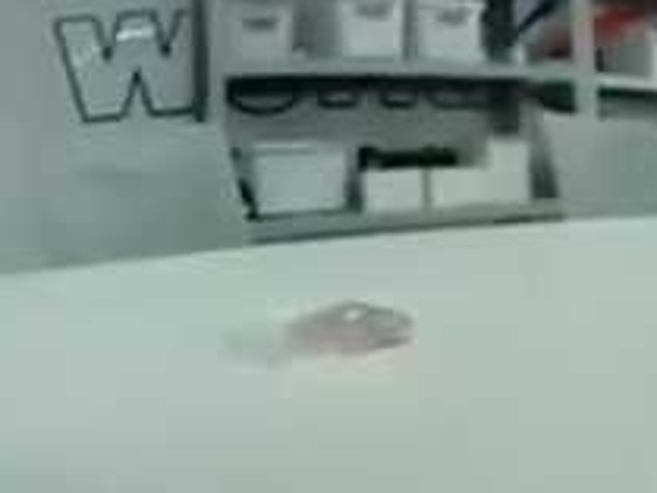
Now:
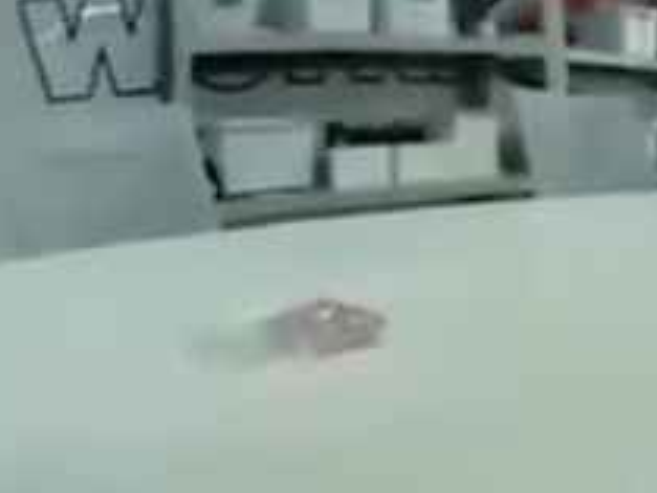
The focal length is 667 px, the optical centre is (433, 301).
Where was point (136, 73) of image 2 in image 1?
[171, 94]
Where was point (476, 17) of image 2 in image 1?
[506, 42]
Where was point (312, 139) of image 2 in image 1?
[345, 162]
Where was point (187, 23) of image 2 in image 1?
[221, 46]
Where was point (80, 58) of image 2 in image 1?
[115, 78]
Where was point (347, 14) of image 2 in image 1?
[379, 38]
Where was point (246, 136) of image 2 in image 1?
[280, 158]
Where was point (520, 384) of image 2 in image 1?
[539, 381]
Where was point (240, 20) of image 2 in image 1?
[274, 44]
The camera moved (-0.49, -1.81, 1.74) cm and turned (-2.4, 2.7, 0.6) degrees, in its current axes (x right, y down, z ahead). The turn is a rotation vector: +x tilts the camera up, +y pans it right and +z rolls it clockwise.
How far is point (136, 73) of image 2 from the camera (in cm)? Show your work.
Match in image 1: (171, 94)
Lens distortion: too large to triangulate
Depth ~ 230.3 cm
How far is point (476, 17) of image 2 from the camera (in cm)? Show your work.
Match in image 1: (506, 42)
Lens distortion: too large to triangulate
Depth ~ 270.9 cm
